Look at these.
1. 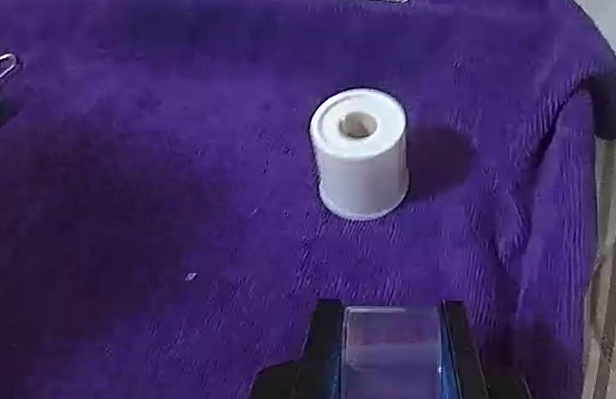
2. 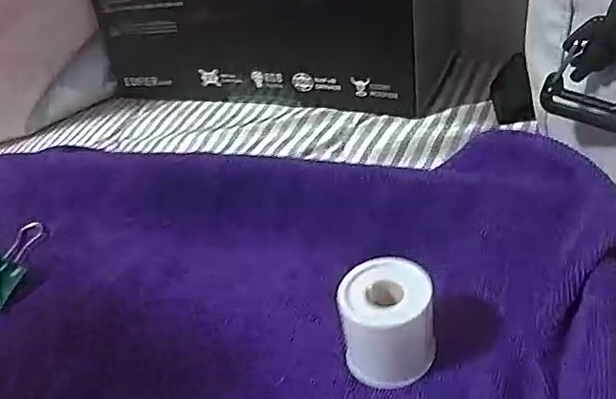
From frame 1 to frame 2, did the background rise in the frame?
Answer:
no
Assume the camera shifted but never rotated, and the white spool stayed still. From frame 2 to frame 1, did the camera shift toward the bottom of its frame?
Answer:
yes
